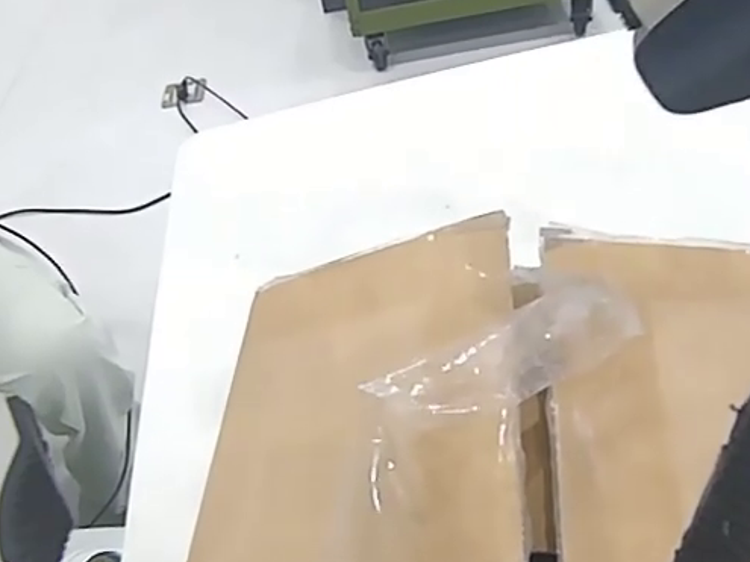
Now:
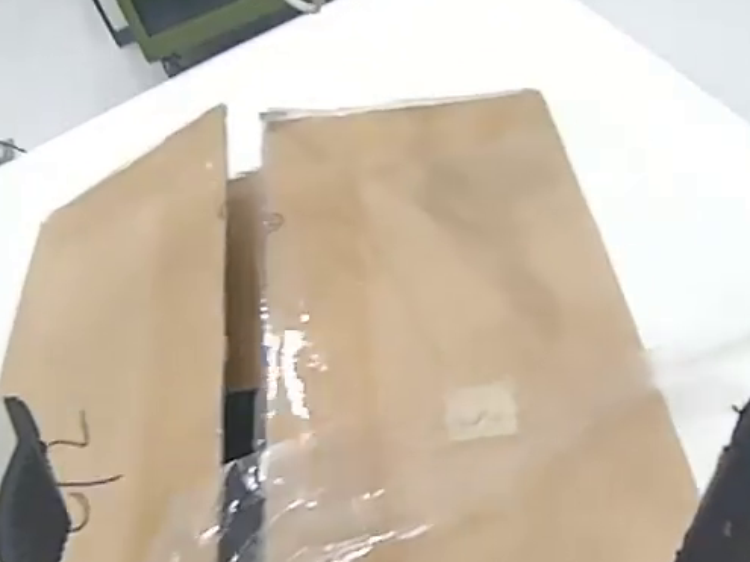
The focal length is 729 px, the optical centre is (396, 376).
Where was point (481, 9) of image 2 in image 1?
out of view
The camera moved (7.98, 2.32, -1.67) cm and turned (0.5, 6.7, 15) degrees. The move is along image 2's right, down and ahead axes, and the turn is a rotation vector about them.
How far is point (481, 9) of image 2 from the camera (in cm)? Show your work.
In image 1: out of view, so can't triangulate
Estimated depth ~ 62.4 cm
